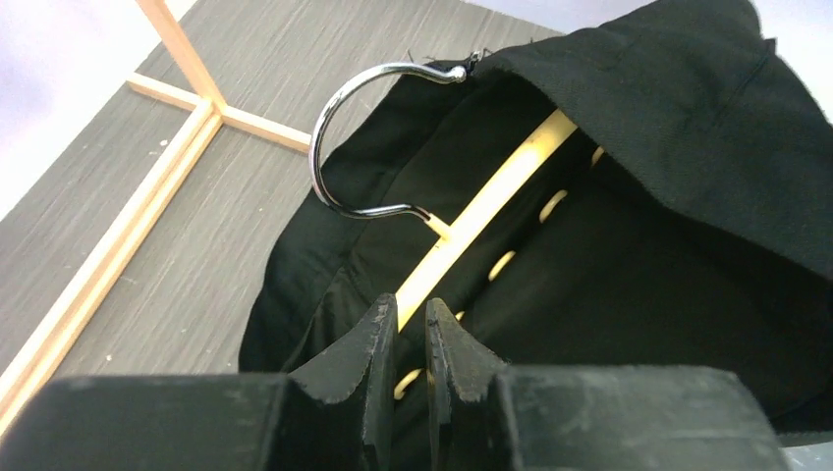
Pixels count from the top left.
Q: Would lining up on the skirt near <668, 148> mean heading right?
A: Yes.
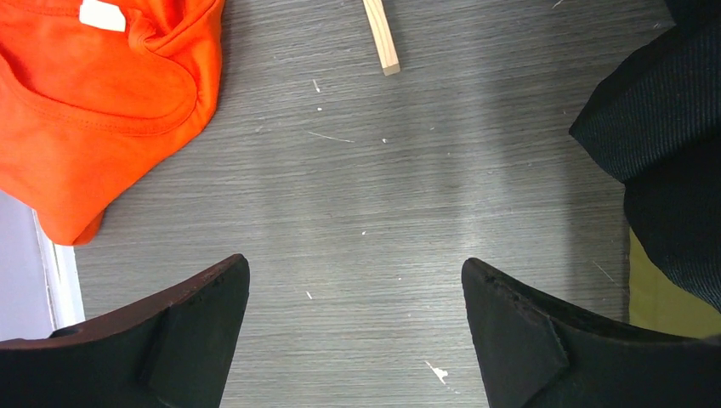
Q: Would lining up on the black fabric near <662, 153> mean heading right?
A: Yes.
